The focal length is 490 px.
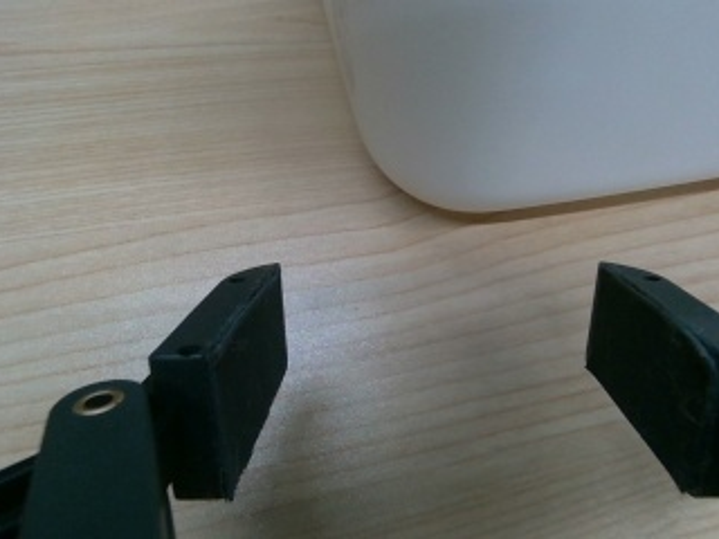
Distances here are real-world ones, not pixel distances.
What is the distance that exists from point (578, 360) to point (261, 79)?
5.51 inches

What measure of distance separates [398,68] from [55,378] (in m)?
0.108

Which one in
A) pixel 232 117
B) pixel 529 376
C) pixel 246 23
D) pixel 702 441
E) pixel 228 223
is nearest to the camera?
pixel 702 441

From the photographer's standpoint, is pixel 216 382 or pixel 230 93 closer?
pixel 216 382

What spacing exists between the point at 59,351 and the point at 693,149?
166 millimetres

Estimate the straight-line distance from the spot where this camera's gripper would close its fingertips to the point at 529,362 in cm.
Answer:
3.0

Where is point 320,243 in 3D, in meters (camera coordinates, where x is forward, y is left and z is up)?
(0.139, 0.011, 0.007)

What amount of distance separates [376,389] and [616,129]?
8.3 cm

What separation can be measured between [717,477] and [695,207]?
10.3 cm

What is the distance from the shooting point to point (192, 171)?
15.5 centimetres

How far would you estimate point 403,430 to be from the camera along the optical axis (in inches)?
4.40

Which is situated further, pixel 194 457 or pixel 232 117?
pixel 232 117

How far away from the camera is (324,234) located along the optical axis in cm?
14.1

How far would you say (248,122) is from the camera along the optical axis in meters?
0.165

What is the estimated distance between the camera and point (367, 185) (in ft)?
0.491

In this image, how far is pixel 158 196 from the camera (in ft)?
0.492

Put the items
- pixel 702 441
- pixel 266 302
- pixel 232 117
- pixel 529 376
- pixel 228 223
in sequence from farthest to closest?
1. pixel 232 117
2. pixel 228 223
3. pixel 529 376
4. pixel 266 302
5. pixel 702 441

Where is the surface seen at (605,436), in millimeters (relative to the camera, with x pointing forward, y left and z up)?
(109, -57, -39)

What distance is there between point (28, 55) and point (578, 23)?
0.638 ft

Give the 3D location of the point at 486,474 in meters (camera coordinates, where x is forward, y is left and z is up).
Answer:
(0.106, -0.028, -0.045)

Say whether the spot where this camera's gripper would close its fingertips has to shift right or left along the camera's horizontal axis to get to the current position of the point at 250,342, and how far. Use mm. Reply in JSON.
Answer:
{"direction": "left", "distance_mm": 35}

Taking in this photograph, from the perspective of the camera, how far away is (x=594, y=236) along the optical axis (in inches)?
5.40

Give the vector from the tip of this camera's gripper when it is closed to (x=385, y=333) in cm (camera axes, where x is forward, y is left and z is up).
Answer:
(1.2, 1.0, -0.9)

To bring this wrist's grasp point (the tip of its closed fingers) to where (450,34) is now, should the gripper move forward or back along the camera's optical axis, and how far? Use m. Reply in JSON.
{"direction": "back", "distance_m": 0.026}

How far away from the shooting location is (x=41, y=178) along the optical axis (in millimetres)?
155

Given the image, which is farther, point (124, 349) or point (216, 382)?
point (124, 349)

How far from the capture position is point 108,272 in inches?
5.37
